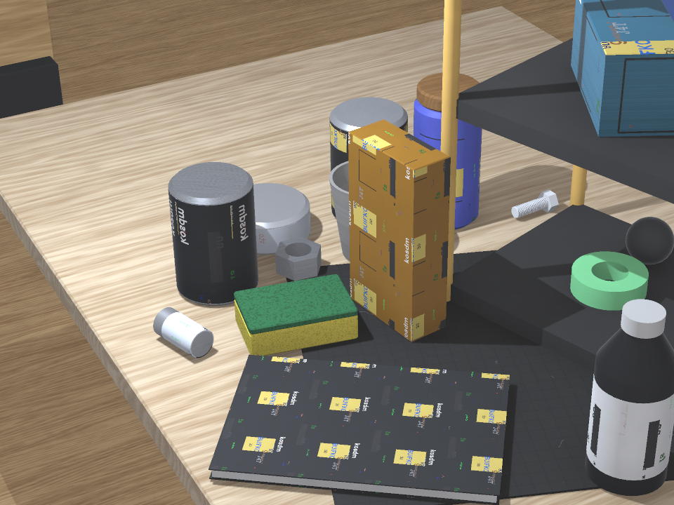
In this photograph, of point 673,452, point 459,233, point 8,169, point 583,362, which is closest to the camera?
point 673,452

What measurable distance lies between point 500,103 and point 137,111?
57.8 cm

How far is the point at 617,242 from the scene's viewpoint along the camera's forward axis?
1.309 metres

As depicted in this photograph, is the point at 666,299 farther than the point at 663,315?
Yes

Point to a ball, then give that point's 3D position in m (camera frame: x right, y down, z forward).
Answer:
[649, 240], at (0.275, -0.011, 1.248)

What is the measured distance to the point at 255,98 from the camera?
1.628 meters

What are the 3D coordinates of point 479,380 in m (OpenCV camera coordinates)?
(0.115, 0.103, 1.144)

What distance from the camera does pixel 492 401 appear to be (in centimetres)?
112.0

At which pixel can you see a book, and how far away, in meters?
(366, 429), 1.092 meters

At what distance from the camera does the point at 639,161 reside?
1.062 metres

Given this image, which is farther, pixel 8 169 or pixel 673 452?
pixel 8 169

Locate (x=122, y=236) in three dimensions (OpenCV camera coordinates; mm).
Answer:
(-207, -16, 1369)

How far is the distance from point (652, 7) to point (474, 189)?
283 mm

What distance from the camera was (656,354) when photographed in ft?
3.237

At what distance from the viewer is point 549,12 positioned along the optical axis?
357.9 centimetres

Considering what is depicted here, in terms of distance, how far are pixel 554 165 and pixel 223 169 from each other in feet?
1.311

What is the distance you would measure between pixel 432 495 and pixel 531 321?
0.223 meters

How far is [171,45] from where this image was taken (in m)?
3.435

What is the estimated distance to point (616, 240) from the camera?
131.2cm
